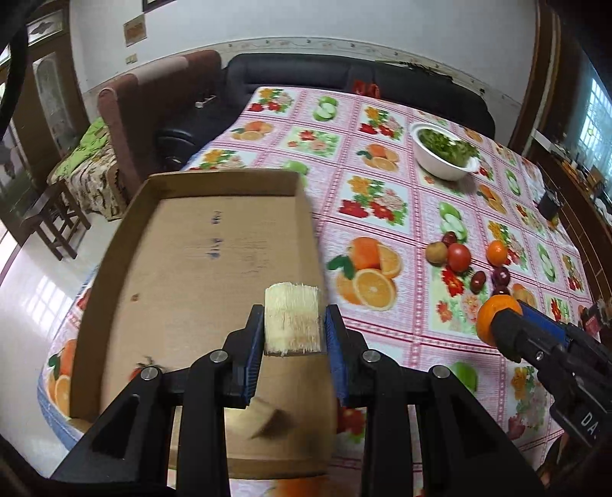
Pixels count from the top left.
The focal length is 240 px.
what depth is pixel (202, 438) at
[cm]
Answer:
4.2 centimetres.
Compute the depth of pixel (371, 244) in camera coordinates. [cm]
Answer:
25.6 centimetres.
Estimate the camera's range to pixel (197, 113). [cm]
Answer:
115.3 centimetres.
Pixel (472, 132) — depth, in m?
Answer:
0.418 metres.
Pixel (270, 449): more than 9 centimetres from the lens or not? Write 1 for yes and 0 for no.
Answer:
1
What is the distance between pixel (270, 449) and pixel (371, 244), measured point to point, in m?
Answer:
0.225 metres.
